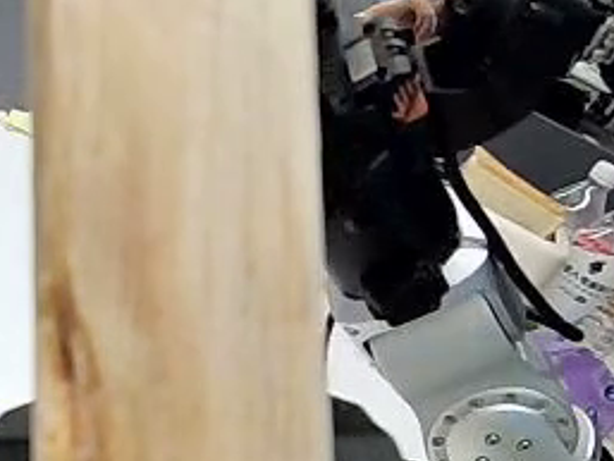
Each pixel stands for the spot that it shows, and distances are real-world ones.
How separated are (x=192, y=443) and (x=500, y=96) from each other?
0.671ft

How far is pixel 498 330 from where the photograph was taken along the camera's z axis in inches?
11.35

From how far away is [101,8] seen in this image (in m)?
0.066

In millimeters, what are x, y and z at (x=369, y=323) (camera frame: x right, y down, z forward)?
(24, 36, 280)

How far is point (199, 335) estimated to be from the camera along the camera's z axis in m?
0.060

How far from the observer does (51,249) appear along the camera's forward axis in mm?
61

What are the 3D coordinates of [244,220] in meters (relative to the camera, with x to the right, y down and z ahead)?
(-0.005, -0.001, 0.064)

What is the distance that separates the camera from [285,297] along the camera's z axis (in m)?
0.062

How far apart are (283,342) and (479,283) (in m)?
0.233

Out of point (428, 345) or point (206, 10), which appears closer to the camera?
point (206, 10)

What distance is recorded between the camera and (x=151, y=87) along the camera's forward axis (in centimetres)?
6.5

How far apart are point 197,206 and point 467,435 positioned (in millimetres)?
268

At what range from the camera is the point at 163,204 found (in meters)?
0.063

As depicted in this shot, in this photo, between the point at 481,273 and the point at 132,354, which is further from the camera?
the point at 481,273

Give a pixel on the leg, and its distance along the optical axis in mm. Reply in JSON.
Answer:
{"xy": [180, 388], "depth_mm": 58}

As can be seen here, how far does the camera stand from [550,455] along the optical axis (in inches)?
12.23

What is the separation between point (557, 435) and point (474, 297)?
0.081 meters
